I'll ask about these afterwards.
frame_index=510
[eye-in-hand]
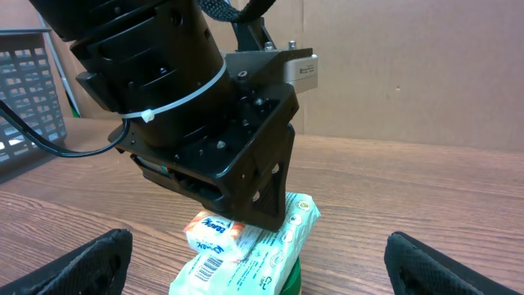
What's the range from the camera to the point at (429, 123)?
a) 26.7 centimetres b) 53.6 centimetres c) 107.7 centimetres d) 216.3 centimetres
b
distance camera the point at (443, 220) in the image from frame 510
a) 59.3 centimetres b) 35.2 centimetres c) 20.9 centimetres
b
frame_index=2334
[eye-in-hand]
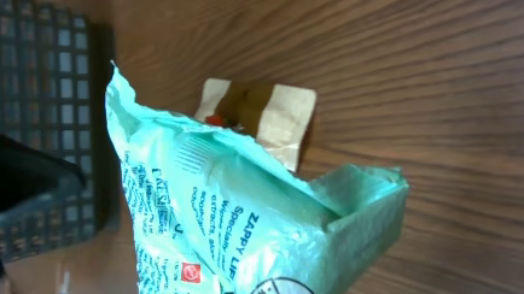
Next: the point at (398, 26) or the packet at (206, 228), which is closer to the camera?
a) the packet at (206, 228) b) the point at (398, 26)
a
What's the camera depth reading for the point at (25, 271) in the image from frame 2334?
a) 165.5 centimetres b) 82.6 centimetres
b
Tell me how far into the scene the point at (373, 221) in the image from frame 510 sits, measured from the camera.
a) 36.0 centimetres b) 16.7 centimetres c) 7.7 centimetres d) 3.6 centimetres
a
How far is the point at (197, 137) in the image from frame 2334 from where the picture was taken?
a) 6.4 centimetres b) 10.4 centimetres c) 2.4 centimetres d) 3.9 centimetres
b
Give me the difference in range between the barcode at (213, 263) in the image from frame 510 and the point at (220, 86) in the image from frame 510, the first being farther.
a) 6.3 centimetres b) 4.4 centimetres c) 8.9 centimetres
b
